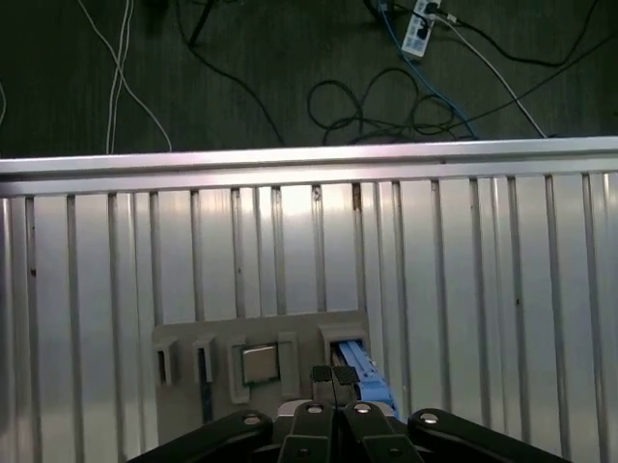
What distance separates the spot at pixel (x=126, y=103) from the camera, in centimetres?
around 120.2 cm

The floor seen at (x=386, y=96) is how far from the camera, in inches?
around 48.6 in

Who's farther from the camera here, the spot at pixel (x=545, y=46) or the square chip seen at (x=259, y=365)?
the spot at pixel (x=545, y=46)

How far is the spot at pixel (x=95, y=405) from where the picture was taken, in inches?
around 14.4 in

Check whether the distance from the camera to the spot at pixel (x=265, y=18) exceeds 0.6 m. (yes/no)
yes

